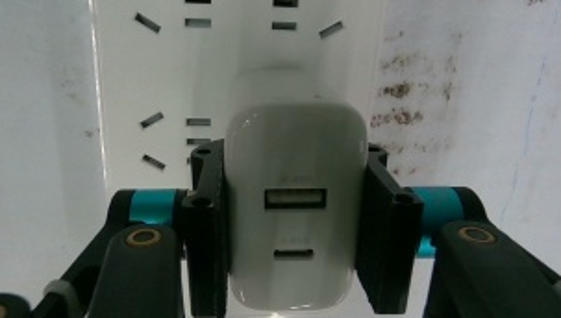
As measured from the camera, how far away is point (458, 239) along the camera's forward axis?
0.245 feet

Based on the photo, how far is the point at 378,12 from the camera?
12.5 centimetres

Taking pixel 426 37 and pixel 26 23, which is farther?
pixel 426 37

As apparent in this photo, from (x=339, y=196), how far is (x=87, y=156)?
103mm

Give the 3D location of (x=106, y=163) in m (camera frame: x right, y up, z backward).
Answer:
(-0.056, -0.001, -0.124)

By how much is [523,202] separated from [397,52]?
3.74 inches

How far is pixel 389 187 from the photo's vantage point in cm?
8.7

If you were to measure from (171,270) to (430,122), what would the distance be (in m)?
0.137

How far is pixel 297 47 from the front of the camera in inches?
4.86

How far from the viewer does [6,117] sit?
139 mm

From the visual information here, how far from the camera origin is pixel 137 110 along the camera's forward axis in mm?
120

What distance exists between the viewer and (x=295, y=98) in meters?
0.088

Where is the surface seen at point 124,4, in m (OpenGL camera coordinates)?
(-0.044, 0.043, -0.111)

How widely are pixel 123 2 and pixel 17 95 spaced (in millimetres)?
61

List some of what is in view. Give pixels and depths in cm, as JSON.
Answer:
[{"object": "white charger", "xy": [295, 220], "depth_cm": 9.4}]

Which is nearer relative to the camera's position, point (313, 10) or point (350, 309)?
point (313, 10)

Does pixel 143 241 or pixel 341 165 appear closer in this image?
pixel 143 241

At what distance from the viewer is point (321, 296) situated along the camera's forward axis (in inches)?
3.96
